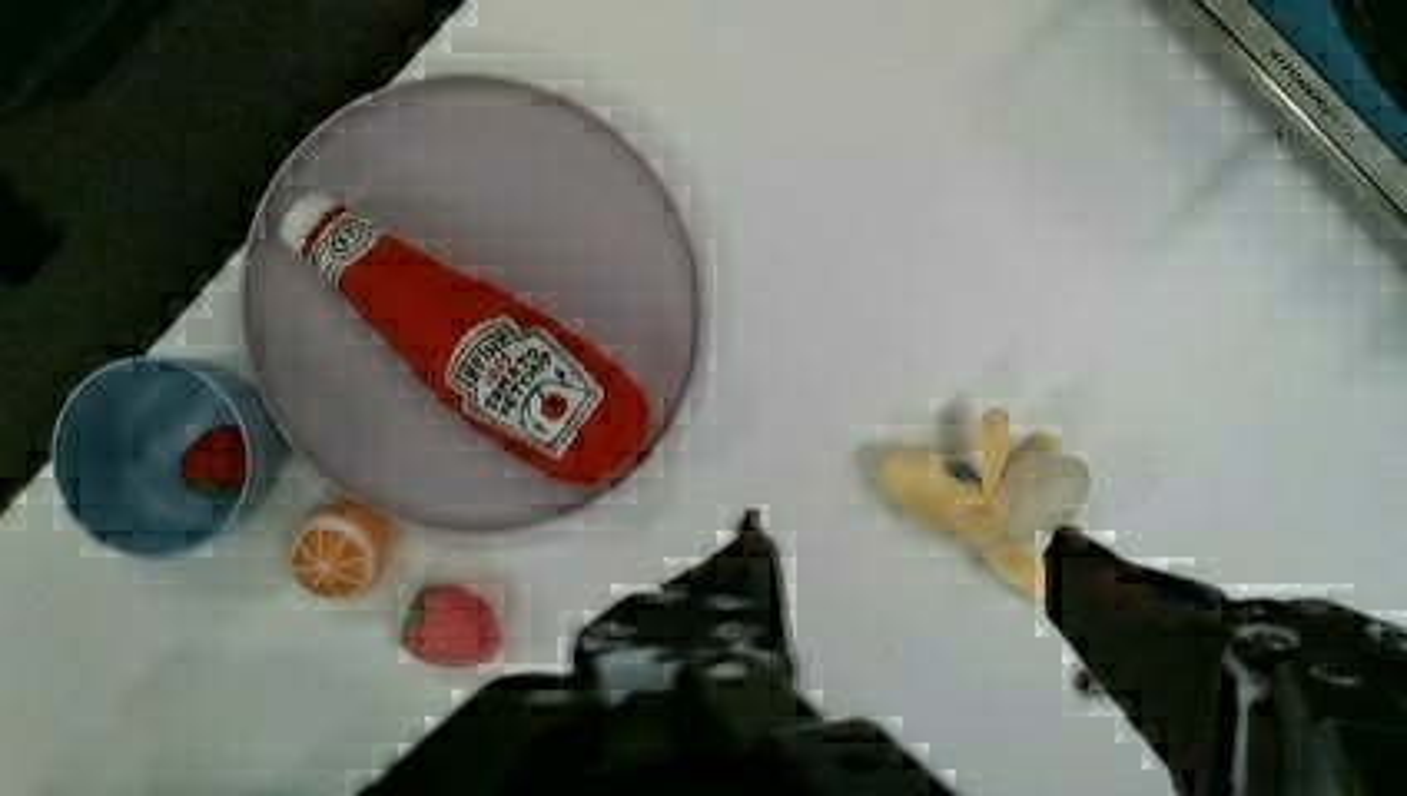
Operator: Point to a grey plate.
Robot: (x=383, y=184)
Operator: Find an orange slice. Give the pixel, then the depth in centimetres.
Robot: (x=340, y=552), 55.3 cm
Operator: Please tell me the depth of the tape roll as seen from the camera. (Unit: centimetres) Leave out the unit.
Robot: tape roll not found
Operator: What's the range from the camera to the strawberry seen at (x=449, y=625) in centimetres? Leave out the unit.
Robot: 55.7
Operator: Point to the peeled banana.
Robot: (x=983, y=485)
